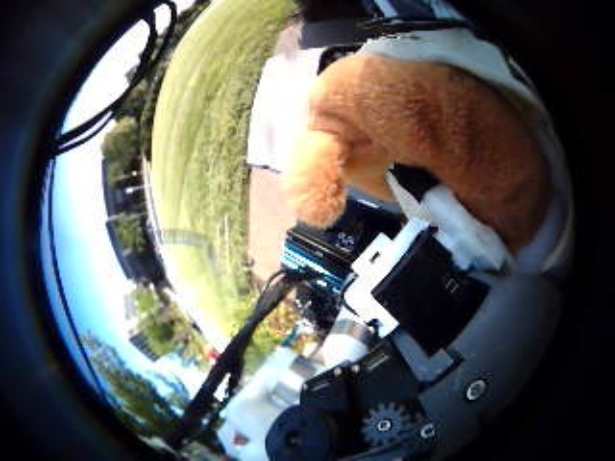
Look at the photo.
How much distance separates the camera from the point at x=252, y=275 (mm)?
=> 2087 millimeters
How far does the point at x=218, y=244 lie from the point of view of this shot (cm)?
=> 241.6 centimeters
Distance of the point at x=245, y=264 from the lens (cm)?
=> 207.9 centimeters
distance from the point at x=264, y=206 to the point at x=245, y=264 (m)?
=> 1.090 meters
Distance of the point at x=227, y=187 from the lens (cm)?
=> 172.1 centimeters
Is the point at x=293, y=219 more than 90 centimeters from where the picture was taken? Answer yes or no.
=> Yes
